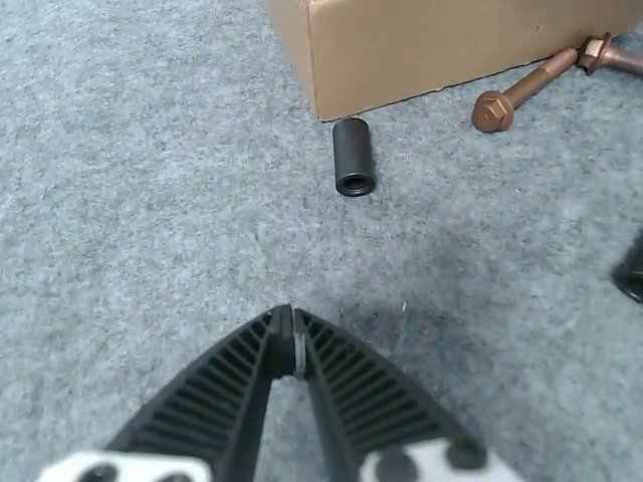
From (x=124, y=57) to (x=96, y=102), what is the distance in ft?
0.129

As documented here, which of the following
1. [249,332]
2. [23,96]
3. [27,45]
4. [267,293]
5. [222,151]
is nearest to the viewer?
[249,332]

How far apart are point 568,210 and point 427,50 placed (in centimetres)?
10.0

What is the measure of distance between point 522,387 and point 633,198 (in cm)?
10.5

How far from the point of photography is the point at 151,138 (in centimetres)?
24.5

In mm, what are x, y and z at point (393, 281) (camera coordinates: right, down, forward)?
(31, 17, 193)

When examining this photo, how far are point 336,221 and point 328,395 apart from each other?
122mm

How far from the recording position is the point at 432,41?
0.711ft

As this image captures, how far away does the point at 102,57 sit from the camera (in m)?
0.282

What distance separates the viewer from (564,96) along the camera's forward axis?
0.782ft

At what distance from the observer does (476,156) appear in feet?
0.732

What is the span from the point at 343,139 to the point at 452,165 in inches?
2.17

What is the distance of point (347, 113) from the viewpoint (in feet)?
0.787

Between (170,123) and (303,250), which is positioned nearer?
(303,250)

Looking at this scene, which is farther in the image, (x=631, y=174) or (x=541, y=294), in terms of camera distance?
(x=631, y=174)

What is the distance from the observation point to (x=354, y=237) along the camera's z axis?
8.08 inches

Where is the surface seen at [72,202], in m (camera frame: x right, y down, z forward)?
(-0.123, -0.019, 0.226)

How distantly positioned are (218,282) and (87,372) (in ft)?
0.202

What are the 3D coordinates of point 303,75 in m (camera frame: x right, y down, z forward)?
(-0.009, -0.086, 0.237)

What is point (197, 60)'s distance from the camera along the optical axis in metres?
0.274

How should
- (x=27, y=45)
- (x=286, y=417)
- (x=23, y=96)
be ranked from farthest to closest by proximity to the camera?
(x=27, y=45), (x=23, y=96), (x=286, y=417)

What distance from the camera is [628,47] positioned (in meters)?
0.256

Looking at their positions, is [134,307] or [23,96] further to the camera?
[23,96]
